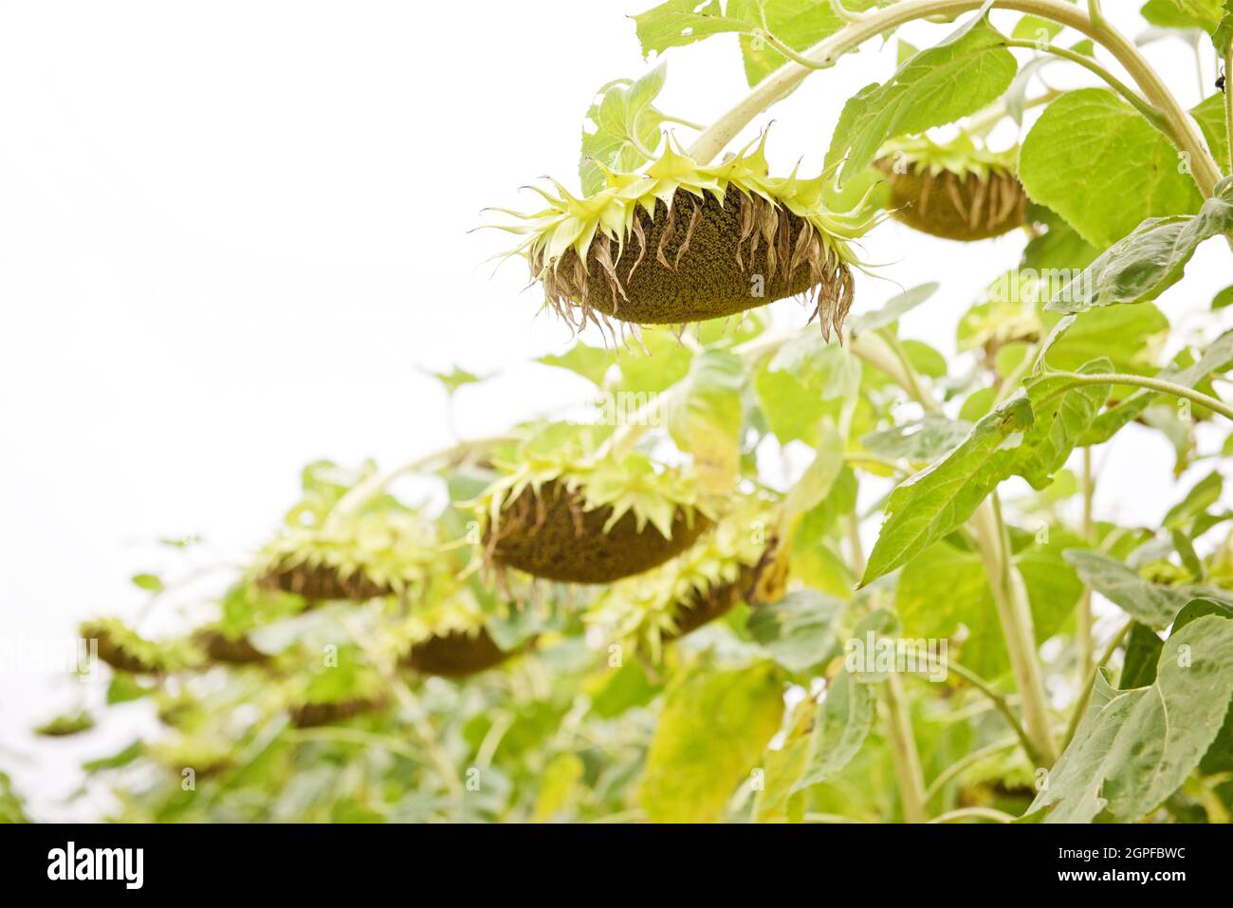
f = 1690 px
How wide does the thick green stem at pixel (1014, 623) measure? In centimetres, please. -> 2.5 centimeters
Along the viewing direction, how far away is the green leaf at pixel (925, 94)? In centimetres, please. -> 112.1 centimeters
Say which is nearer to the lens: the thick green stem at pixel (1014, 623) or the large green leaf at pixel (984, 467). -> The large green leaf
I'd like to know which is nearer the camera: the brown seed disc at pixel (701, 266) or the wilted leaf at pixel (709, 740). -> The brown seed disc
